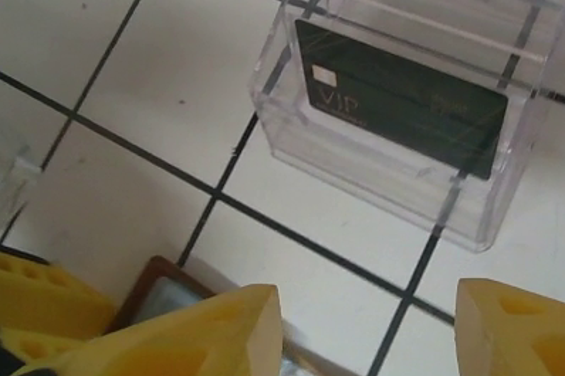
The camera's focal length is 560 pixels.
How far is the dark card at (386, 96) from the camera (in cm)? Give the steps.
Actual size ≈ 8.1 cm
Endpoints: (304, 66), (497, 138)
Size in the image = √((497 − 304)² + (138 − 66)²) = 206 px
Depth = focal length × actual size ÷ size in the image = 560 × 8.1 ÷ 206 = 22.0 cm
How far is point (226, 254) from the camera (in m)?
0.252
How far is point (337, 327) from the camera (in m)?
0.230
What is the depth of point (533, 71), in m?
0.238
